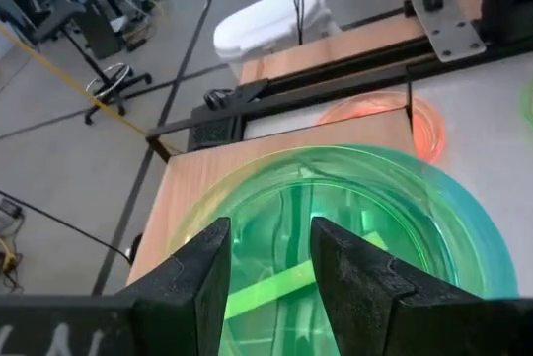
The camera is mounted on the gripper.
What is the lateral distance, with direction, from the gripper tips to the green plate seen at column 363, row 186 in cm? Leave out the unit. Count right as positive.
Answer: 5.7
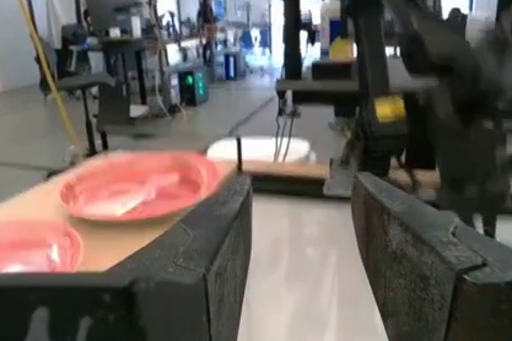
What is the lateral distance, with direction, from the gripper tips to the pink plate seen at column 15, row 245 in cm? Leave out the unit. Positive means right.
Answer: -22.1
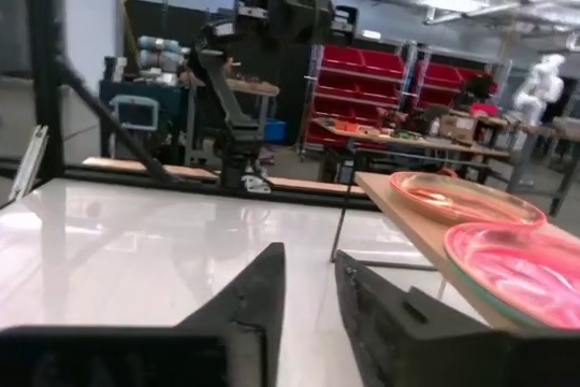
What is the lateral distance, with direction, from the gripper tips to the orange plate seen at column 428, row 189 in cm? Leave out the unit. Count right as positive.
Answer: 18.1
